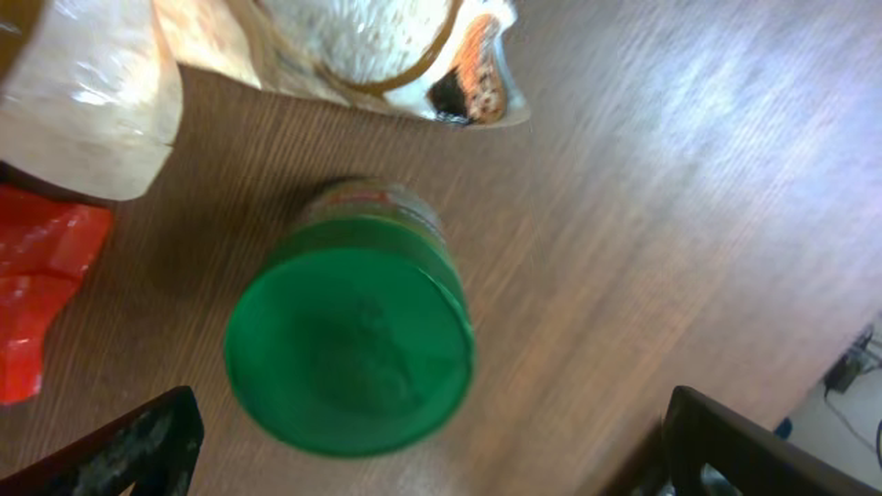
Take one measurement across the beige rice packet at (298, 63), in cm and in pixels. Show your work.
Physical size ≈ 11.6 cm
Edge pixels: (186, 63), (505, 63)
Apparent size = 505 - 186 = 319 px
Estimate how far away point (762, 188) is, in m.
0.200
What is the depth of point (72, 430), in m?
0.215
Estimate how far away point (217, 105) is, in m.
0.169
